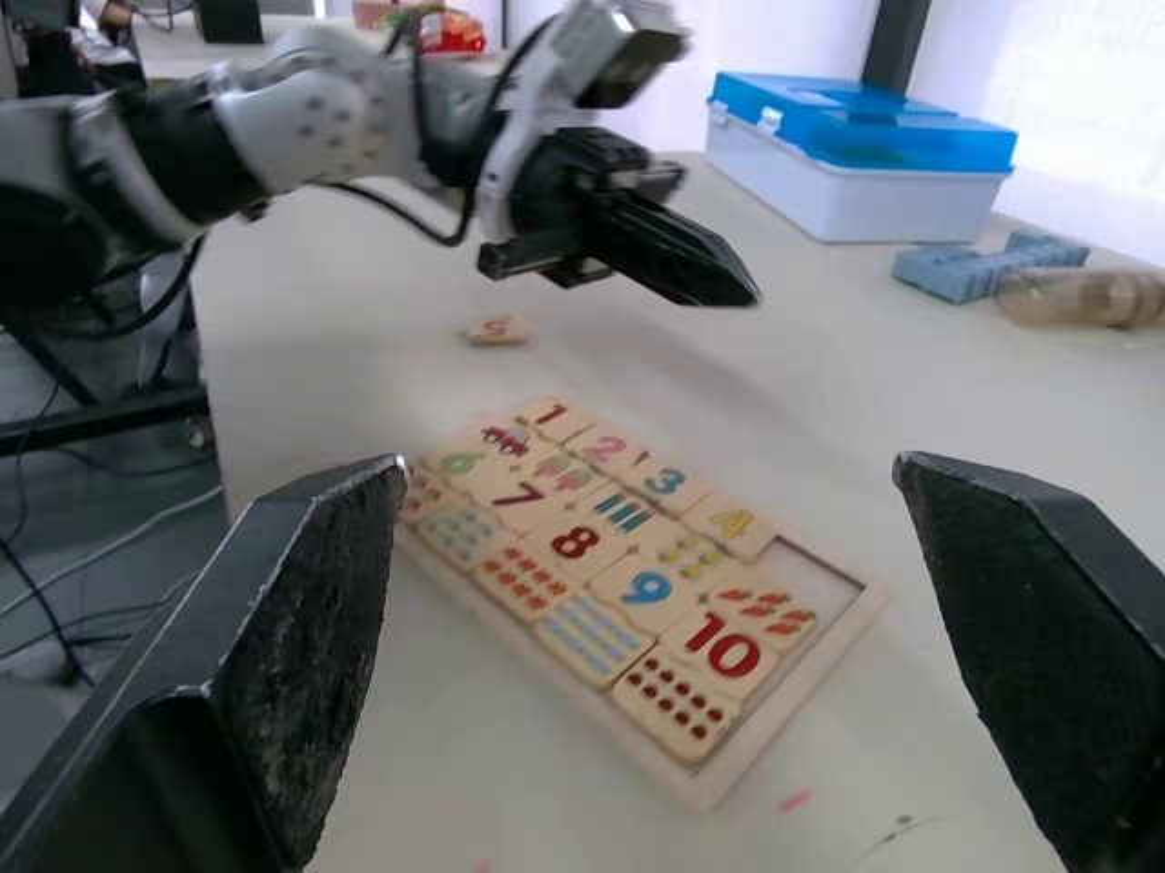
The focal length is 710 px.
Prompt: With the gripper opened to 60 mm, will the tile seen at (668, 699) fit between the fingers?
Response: yep

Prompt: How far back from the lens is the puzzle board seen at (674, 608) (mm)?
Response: 263 mm

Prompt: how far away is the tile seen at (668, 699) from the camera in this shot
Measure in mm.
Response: 231 mm

